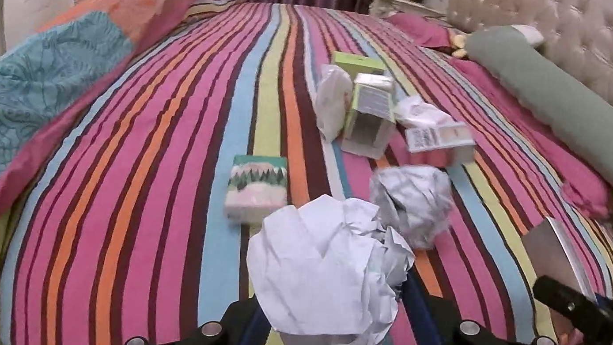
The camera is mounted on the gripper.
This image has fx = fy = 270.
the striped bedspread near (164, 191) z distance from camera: 0.223 m.
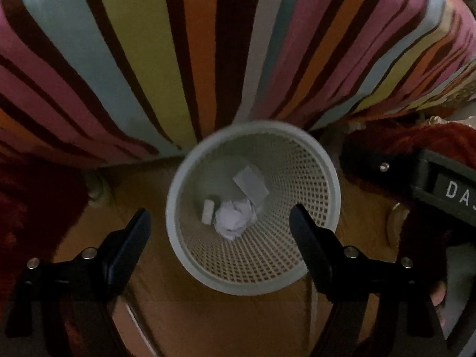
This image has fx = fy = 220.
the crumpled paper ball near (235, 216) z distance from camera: 0.405 m.
